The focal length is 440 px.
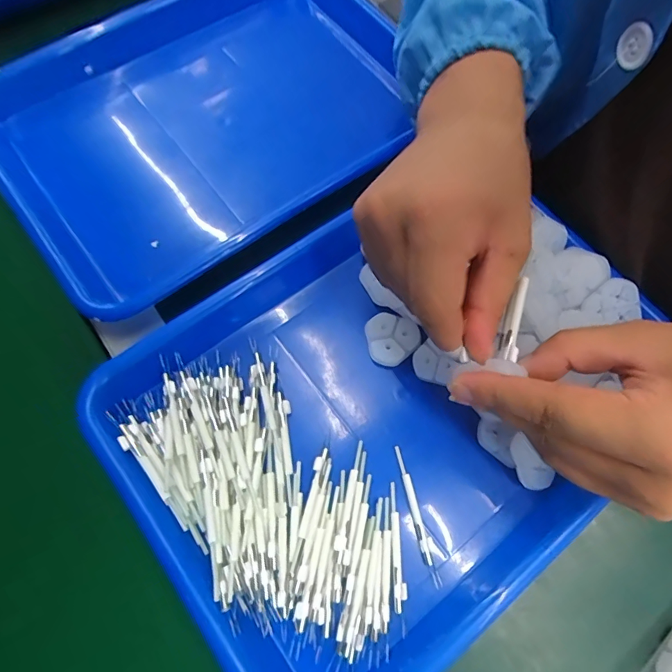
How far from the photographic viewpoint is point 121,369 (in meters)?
0.279

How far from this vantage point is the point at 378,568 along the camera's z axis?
0.795ft

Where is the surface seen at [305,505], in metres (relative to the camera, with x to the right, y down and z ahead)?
(-0.017, 0.101, 0.257)

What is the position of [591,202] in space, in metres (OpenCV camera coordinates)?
(0.176, -0.091, 0.287)

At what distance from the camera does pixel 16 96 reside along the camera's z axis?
38.5 cm

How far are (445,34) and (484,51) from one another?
0.087 ft

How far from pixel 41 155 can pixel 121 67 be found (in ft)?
0.334

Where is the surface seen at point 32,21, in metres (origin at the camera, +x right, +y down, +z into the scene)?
(-0.279, -0.291, 0.454)

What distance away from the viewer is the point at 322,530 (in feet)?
0.819

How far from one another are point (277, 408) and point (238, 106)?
27.5 centimetres

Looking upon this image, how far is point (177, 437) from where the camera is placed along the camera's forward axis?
266 mm

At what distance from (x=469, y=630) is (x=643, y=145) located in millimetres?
282

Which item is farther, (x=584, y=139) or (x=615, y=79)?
(x=584, y=139)

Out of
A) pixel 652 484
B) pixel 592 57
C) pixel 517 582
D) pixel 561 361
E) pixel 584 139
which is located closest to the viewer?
pixel 652 484

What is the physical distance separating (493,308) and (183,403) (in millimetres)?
191

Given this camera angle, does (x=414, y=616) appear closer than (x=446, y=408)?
Yes

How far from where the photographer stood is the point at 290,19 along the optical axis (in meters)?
0.449

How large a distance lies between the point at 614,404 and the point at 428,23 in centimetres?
22.8

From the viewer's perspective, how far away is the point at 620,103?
0.236m

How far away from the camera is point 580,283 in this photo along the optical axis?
0.279 meters

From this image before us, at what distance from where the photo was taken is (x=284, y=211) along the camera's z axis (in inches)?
12.55

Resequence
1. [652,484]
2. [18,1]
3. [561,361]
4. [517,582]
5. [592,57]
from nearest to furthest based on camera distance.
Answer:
[652,484] < [561,361] < [517,582] < [592,57] < [18,1]

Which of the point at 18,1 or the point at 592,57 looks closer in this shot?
the point at 592,57
